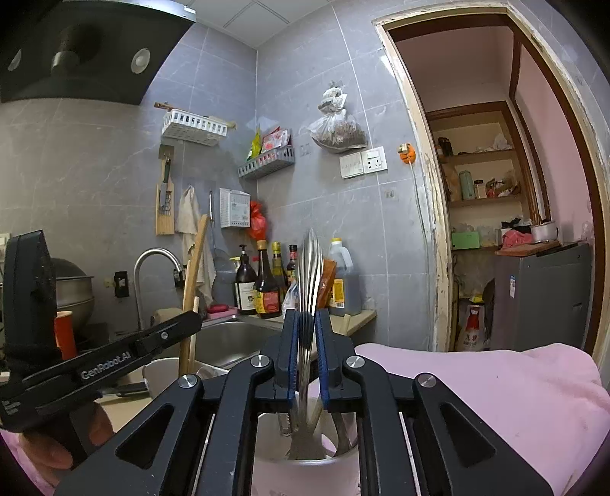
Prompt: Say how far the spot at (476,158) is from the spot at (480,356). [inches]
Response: They're about 74.4 in apart.

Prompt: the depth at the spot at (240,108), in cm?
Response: The depth is 100.3 cm.

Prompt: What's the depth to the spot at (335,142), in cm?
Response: It's 72.1 cm away.

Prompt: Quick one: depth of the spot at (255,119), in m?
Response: 1.080 m or so.

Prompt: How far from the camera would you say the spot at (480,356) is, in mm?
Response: About 289 mm.

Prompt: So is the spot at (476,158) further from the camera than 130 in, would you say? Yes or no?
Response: No

